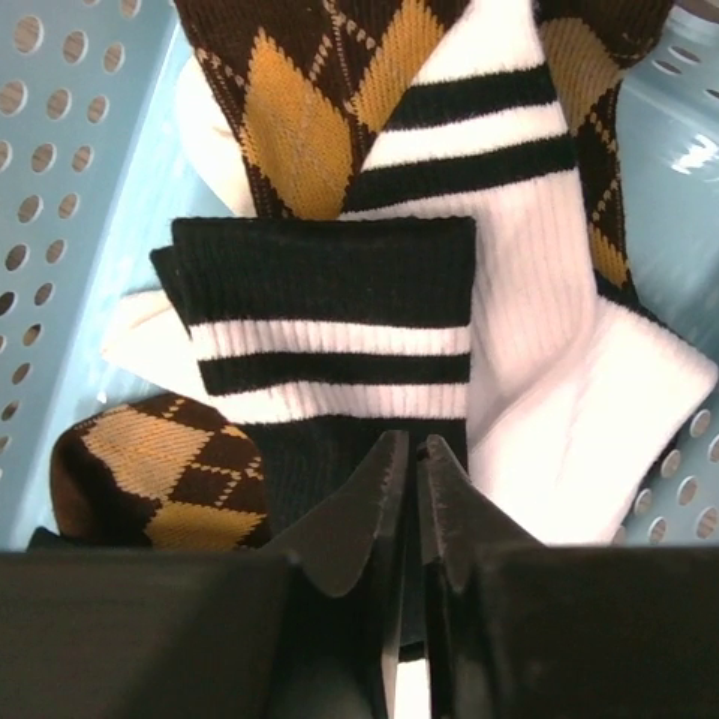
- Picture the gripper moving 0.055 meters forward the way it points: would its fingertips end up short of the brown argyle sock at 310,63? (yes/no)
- yes
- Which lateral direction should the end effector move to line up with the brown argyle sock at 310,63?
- left
